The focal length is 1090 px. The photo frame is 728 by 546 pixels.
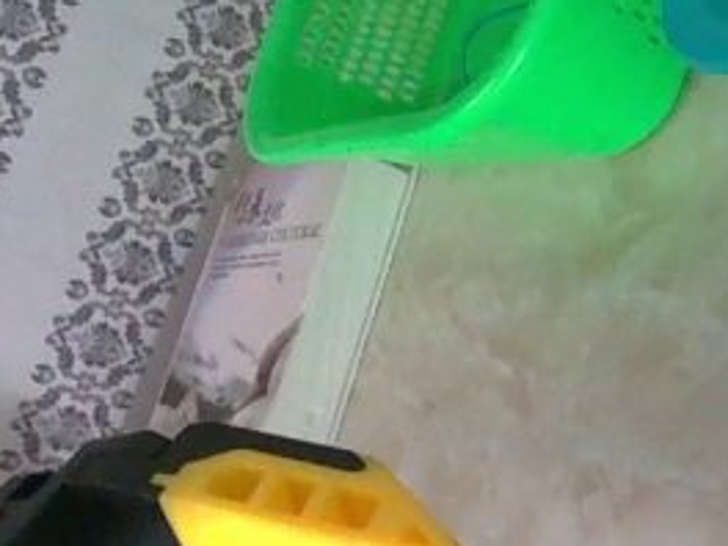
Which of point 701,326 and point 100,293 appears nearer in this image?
point 701,326

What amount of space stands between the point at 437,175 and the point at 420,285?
65 mm

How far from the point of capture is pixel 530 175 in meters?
0.502

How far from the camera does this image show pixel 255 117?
1.818ft

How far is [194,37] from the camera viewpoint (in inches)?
30.18

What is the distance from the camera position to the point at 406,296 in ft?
1.836

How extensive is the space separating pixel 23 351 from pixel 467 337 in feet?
1.160

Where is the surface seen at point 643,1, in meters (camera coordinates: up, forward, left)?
(0.102, 0.399, -0.105)

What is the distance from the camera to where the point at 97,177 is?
74.2 centimetres

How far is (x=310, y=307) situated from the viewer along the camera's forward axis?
561mm

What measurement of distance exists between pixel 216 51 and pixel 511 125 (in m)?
0.423

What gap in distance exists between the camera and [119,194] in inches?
29.50

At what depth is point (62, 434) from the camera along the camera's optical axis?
2.427ft

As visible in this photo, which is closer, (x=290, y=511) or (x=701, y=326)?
(x=290, y=511)

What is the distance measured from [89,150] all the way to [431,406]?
0.350m

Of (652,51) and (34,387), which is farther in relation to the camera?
(34,387)

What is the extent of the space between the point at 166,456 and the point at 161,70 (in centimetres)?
57.9

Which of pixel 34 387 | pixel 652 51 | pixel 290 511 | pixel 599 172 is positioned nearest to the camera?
pixel 290 511

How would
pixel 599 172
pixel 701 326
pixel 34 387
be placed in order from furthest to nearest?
pixel 34 387, pixel 599 172, pixel 701 326

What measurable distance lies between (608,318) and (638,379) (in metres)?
0.035

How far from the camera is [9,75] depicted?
2.338 ft

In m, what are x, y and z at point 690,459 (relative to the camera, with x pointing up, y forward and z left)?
(-0.063, 0.359, -0.110)

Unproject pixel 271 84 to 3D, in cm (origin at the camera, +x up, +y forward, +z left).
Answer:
(9.8, 56.6, 4.7)
